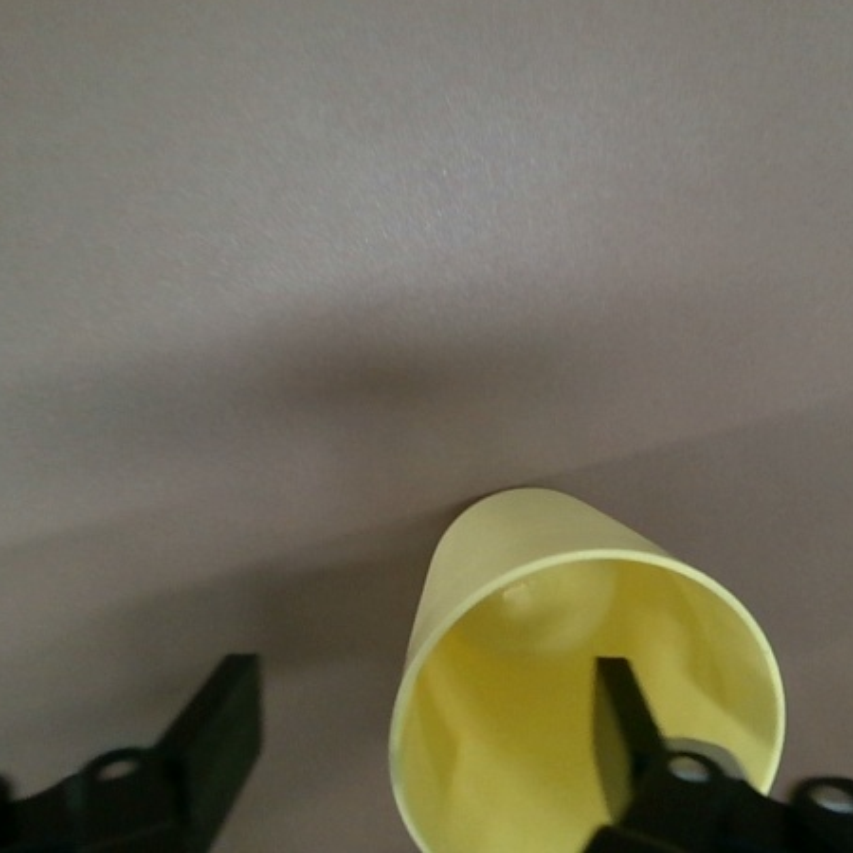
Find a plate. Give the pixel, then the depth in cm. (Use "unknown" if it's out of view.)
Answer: unknown
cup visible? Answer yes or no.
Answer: yes
